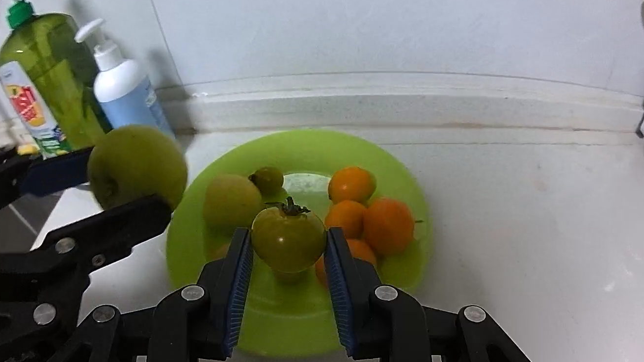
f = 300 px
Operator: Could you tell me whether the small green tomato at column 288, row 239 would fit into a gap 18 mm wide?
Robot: no
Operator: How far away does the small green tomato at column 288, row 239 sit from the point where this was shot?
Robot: approx. 109 mm
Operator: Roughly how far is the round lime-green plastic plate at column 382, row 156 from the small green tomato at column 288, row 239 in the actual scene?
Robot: approx. 194 mm
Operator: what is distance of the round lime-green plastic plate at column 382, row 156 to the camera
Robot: approx. 278 mm
